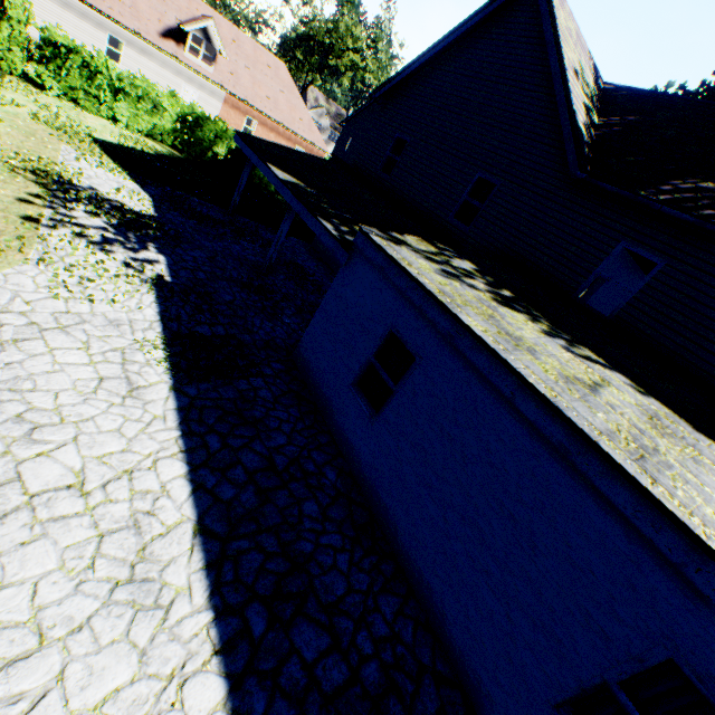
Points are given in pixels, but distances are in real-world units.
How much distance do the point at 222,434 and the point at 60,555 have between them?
2471 mm

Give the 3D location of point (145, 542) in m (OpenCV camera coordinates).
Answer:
(-2.38, 2.08, 4.02)

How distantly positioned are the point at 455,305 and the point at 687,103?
13040mm

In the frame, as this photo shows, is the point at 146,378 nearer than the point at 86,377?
No

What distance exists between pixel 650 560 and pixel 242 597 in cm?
424

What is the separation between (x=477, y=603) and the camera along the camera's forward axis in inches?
180

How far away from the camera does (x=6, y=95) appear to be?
12.6 m

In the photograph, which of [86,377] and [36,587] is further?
[86,377]

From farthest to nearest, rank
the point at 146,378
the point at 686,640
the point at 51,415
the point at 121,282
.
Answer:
the point at 121,282 > the point at 146,378 > the point at 51,415 > the point at 686,640

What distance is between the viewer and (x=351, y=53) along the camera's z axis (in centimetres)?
4203

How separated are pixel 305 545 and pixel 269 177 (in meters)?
10.2

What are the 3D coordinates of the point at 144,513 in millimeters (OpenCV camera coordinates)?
(-2530, 1853, 4250)

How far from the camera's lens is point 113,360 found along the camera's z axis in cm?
581

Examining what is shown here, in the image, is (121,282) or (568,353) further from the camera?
(121,282)

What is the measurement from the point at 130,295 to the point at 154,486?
15.0 feet

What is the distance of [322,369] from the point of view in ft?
25.4

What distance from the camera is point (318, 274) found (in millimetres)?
14992

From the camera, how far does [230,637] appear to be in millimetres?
3740

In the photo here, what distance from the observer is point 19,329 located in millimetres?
5355

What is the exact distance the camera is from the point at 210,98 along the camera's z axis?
29.1 meters

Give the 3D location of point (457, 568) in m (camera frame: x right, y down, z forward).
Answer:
(1.35, 2.85, 4.84)

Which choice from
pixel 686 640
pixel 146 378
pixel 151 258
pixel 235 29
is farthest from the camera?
pixel 235 29

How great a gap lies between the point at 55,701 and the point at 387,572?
12.5 feet
